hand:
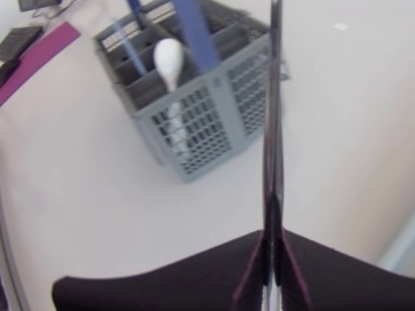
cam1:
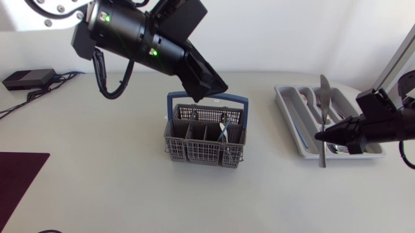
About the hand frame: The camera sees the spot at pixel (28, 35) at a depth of nine hundred nine millimetres.
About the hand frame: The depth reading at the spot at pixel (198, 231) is two hundred ninety-eight millimetres.
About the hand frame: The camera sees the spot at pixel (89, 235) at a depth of three hundred thirty-nine millimetres.
